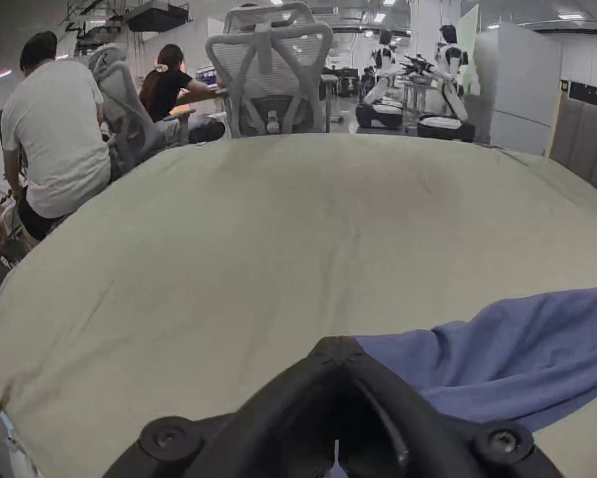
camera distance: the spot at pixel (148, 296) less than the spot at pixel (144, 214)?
Yes
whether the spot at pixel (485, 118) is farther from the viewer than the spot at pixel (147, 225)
Yes
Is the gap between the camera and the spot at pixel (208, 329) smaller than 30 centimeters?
Yes
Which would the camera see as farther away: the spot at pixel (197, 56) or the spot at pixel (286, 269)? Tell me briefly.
Probably the spot at pixel (197, 56).
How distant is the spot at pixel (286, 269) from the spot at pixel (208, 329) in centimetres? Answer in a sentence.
That's roughly 11.9 centimeters.
